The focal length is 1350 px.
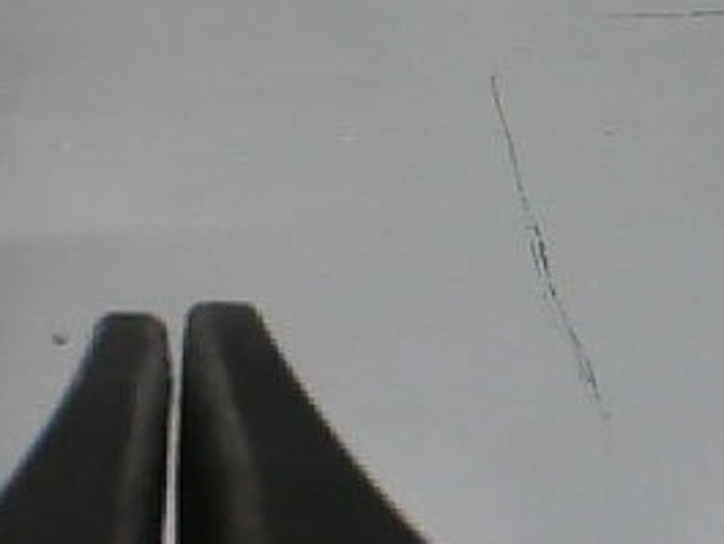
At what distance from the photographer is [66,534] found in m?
0.08

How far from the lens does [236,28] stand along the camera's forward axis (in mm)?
1572

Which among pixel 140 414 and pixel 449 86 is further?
pixel 449 86

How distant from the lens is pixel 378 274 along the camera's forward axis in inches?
52.21

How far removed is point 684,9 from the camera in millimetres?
1625

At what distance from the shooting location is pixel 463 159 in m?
1.44

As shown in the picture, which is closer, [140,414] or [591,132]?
[140,414]

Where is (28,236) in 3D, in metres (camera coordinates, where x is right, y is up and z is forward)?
(-0.333, 0.032, 1.337)

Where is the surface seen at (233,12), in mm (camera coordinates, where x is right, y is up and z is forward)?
(-150, 309, 1592)

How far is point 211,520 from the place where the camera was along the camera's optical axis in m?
0.10

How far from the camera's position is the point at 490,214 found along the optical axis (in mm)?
1387

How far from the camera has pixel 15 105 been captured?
4.808 feet

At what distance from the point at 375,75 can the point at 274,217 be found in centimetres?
25.2

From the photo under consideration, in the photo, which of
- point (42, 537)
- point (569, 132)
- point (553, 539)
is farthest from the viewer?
point (569, 132)

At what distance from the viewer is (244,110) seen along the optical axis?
1.47m

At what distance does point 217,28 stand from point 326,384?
0.53 m

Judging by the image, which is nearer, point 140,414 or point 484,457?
point 140,414

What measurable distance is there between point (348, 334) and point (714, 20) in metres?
0.64

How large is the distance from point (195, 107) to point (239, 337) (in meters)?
1.38

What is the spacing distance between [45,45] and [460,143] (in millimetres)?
498

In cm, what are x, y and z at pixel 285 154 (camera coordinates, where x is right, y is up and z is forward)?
(-7.9, 12.3, 143.3)

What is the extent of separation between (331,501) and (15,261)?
1271 mm

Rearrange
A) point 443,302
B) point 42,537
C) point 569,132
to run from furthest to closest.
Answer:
1. point 569,132
2. point 443,302
3. point 42,537
